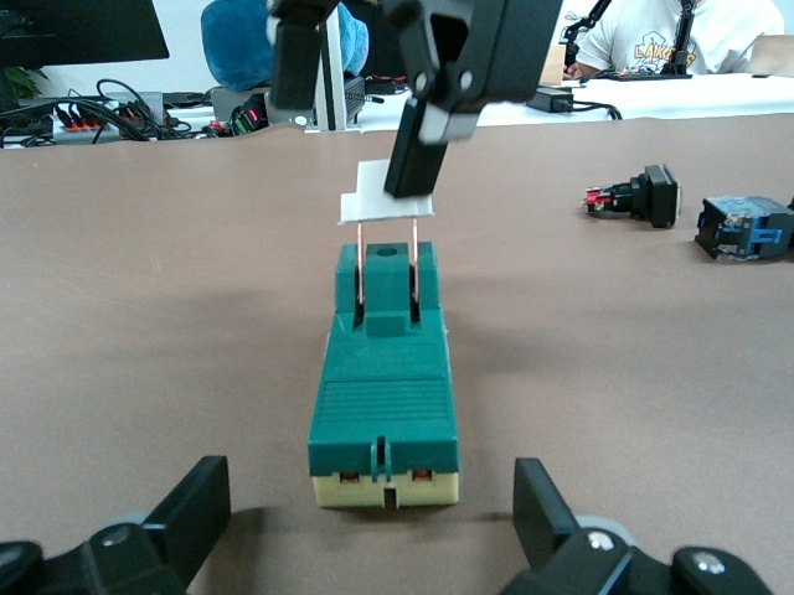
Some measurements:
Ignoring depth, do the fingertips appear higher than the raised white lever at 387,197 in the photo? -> No.
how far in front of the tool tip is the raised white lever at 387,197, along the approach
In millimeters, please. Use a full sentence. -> For the fingertips to be even with the raised white lever at 387,197, the arm must advance 44 mm.
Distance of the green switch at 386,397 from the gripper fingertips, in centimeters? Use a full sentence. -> The gap between the jaw tips and the green switch at 386,397 is about 3.7 cm.
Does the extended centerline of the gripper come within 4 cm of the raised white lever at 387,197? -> no
